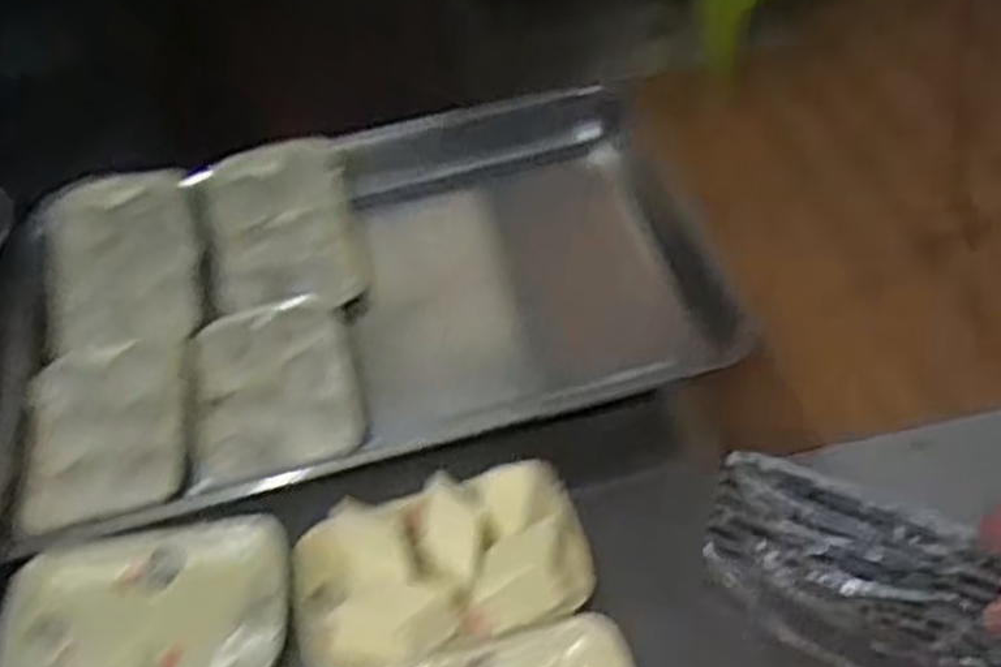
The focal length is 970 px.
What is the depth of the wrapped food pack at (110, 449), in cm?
77.6
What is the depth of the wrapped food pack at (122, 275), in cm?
88.6
